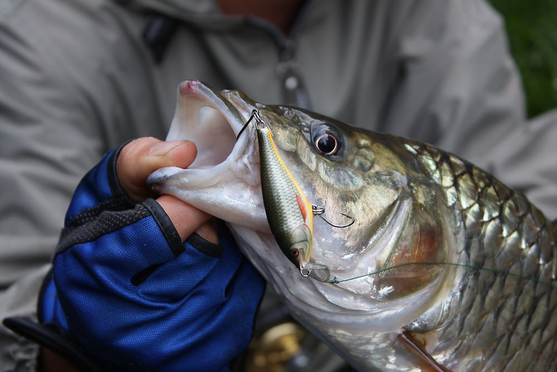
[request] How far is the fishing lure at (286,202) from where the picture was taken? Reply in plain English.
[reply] The fishing lure at (286,202) appears at a camera distance of 0.296 m.
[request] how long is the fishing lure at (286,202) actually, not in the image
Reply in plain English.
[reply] The physical length of the fishing lure at (286,202) comes to roughly 0.073 m.
